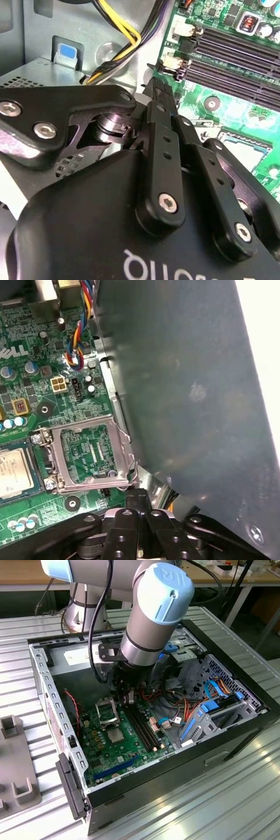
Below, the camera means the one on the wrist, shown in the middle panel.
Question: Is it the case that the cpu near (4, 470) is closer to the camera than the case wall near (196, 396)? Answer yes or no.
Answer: No

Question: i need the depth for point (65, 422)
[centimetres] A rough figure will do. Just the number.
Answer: 17

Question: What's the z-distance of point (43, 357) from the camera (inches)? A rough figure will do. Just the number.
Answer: 7

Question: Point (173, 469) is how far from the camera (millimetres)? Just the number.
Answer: 113

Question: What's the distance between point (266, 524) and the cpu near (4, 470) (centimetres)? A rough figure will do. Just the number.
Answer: 16

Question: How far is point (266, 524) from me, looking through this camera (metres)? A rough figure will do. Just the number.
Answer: 0.06

